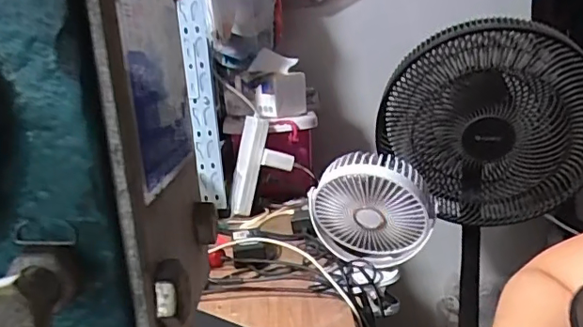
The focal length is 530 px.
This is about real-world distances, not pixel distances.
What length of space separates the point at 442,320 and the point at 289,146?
2.497ft

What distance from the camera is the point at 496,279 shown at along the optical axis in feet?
4.759

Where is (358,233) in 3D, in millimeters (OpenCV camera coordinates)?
(90, 94, 708)

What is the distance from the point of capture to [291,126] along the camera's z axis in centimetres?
108.8

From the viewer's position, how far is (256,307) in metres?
0.643

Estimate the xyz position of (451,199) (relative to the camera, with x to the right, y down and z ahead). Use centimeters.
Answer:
(31.9, 7.2, 105.4)

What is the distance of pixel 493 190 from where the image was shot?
104.9 centimetres

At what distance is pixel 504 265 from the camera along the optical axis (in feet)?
4.825

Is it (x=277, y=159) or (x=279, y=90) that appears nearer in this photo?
(x=277, y=159)

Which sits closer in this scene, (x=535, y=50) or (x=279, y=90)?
(x=535, y=50)

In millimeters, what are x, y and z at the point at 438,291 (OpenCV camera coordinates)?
(408, 356, 1468)

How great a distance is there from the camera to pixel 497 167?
1050 millimetres

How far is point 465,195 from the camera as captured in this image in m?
1.051

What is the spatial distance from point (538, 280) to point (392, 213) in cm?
32.0

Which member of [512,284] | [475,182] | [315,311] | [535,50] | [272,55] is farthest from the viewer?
[272,55]

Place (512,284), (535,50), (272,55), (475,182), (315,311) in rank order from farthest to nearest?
(272,55), (475,182), (535,50), (315,311), (512,284)

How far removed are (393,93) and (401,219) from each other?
16.60 inches

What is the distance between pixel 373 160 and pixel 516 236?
966 millimetres

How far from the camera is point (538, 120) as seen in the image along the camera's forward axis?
3.095 feet

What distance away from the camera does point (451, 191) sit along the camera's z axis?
1112mm

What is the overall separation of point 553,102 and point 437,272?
664 mm

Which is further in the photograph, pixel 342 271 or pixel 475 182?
pixel 475 182

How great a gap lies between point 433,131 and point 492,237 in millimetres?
570
